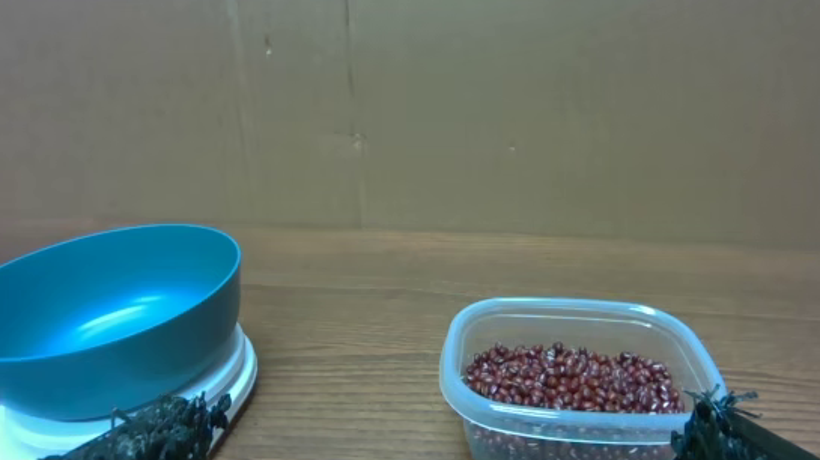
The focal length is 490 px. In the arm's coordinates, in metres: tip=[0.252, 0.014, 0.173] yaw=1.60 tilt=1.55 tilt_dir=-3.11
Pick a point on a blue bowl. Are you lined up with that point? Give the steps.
Blue bowl: pixel (104, 322)
Going straight down, the gripper lands: below the image
Gap right in the image ≈ -0.266 m
Gap up in the image ≈ 0.237 m
Image right, in the arm's axes = (cos(yaw), sin(yaw)) = (cos(1.60), sin(1.60)) = (-0.029, 1.000)
Image up, in the arm's axes = (-sin(yaw), cos(yaw)) = (-1.000, -0.029)
Move = gap right · image right + gap up · image up = -0.266 · (-0.029, 1.000) + 0.237 · (-1.000, -0.029) = (-0.229, -0.273) m
New position = tip + move = (0.252, 0.014) + (-0.229, -0.273) = (0.023, -0.259) m
Length of the move = √((-0.229)² + (-0.273)²) = 0.356 m
Lined up (within 0.02 m)? 0.356 ≥ 0.02, so no
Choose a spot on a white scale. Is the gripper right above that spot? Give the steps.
White scale: pixel (18, 438)
Going straight down, the gripper lands: below the image
Gap right in the image ≈ -0.254 m
Gap up in the image ≈ 0.135 m
Image right, in the arm's axes = (cos(yaw), sin(yaw)) = (cos(1.60), sin(1.60)) = (-0.029, 1.000)
Image up, in the arm's axes = (-sin(yaw), cos(yaw)) = (-1.000, -0.029)
Move = gap right · image right + gap up · image up = -0.254 · (-0.029, 1.000) + 0.135 · (-1.000, -0.029) = (-0.128, -0.258) m
New position = tip + move = (0.252, 0.014) + (-0.128, -0.258) = (0.124, -0.244) m
Length of the move = √((-0.128)² + (-0.258)²) = 0.288 m
Lined up (within 0.02 m)? 0.288 ≥ 0.02, so no
